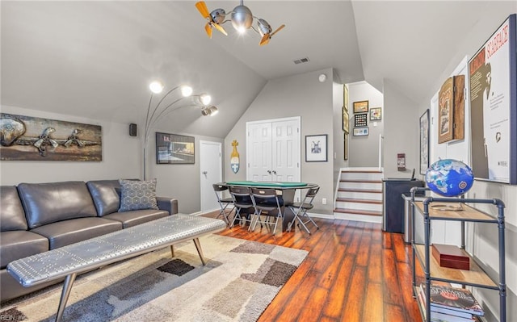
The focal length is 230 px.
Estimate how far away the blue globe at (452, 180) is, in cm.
134.8
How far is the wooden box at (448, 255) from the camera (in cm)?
153.6
